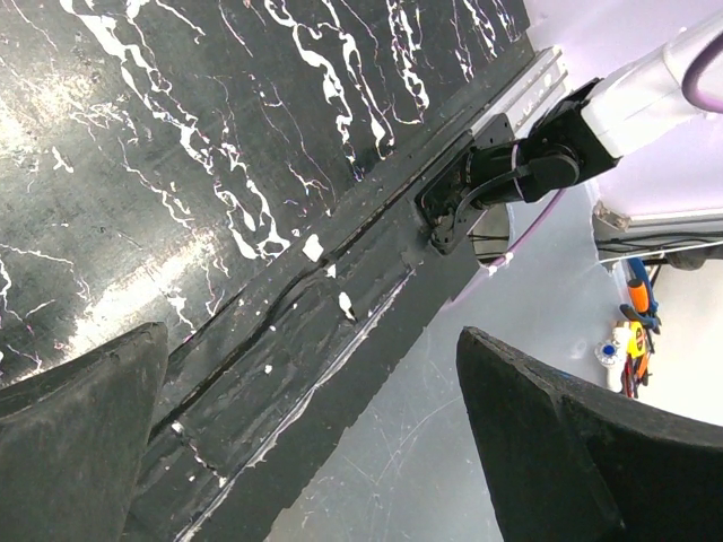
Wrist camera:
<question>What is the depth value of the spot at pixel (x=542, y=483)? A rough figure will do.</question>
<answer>10 cm.</answer>
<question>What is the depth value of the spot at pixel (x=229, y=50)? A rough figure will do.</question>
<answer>34 cm.</answer>
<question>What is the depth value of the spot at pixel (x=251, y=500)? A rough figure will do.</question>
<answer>34 cm.</answer>
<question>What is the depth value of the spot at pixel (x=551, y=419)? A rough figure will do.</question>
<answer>9 cm.</answer>
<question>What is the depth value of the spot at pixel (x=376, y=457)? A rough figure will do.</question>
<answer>43 cm.</answer>
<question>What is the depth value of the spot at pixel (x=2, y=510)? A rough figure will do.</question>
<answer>7 cm.</answer>
